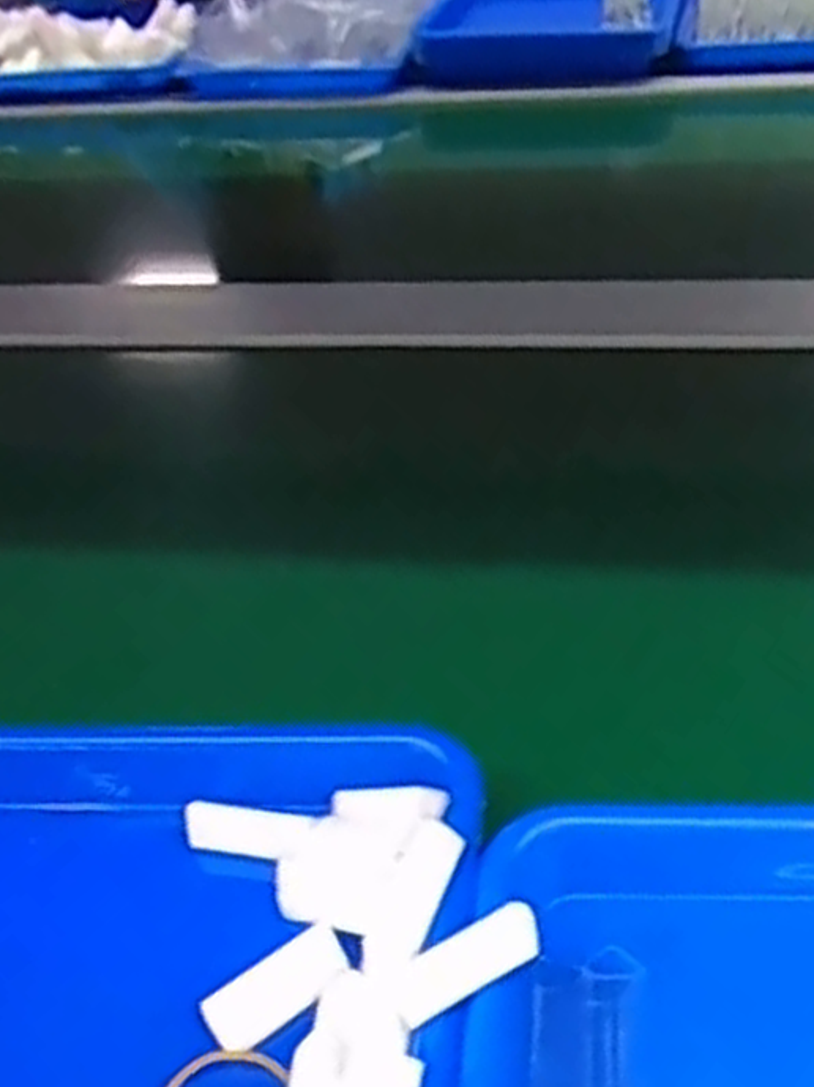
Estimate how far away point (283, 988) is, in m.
0.377
